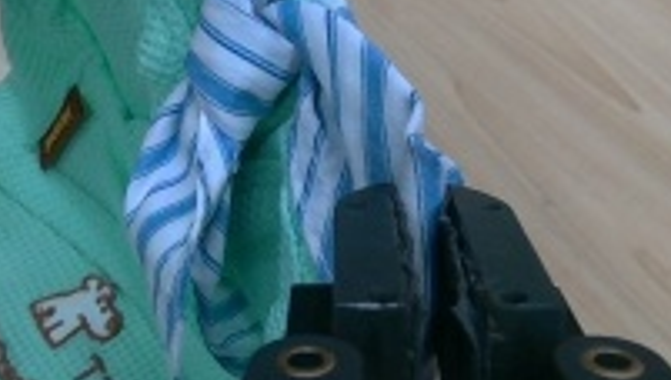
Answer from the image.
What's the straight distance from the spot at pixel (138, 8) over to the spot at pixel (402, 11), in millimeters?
163
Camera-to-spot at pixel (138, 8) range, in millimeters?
139
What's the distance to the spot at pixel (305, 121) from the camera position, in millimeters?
100
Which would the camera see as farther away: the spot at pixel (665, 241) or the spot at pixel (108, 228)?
spot at pixel (665, 241)
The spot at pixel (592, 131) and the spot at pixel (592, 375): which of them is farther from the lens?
spot at pixel (592, 131)
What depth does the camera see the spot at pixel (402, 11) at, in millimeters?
285
